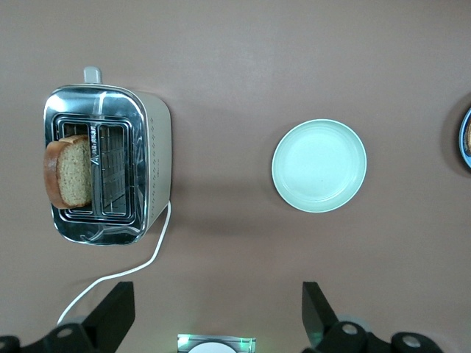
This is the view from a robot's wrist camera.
sideways move to the chrome two-slot toaster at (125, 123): 6.1 inches left
hand lateral shift for the slice at (68, 178): 9.2 inches left
the chrome two-slot toaster distance from viewpoint: 16.3 inches
jaw tips to the slice at (68, 178) forward along the approach axis: 9.7 inches
